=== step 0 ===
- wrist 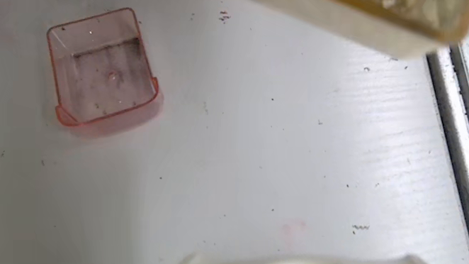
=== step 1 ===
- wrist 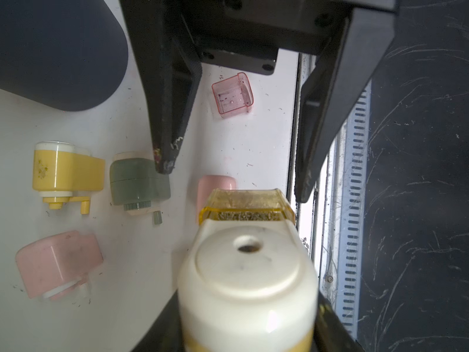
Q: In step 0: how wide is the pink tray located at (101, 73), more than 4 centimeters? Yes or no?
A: Yes
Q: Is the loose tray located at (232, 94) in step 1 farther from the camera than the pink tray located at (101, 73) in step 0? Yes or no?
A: Yes
